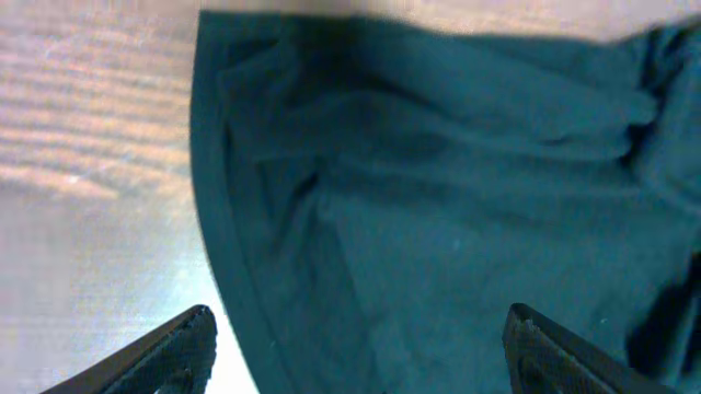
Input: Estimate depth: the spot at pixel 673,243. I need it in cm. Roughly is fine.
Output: 27cm.
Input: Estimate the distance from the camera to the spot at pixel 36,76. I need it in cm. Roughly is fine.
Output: 19cm.
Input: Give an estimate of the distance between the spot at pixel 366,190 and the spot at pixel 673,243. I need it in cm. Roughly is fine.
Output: 25cm.
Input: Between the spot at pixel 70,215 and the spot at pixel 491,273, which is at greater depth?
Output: The spot at pixel 491,273.
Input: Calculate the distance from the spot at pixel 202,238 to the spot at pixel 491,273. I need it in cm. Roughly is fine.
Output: 19cm.
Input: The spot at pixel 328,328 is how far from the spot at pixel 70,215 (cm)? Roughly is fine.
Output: 16cm.
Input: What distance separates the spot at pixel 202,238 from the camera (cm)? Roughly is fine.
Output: 21cm.
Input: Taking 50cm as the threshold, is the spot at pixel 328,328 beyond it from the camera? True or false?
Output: False.
